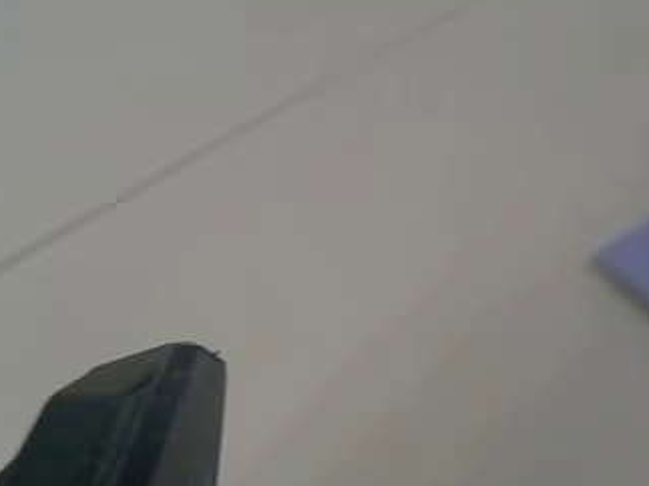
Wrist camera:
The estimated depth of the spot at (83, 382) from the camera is 8 cm.
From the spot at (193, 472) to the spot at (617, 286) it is 22 cm.
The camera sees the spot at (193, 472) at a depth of 8 cm.
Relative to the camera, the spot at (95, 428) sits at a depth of 7 cm.
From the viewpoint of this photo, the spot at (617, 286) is 26 cm away.
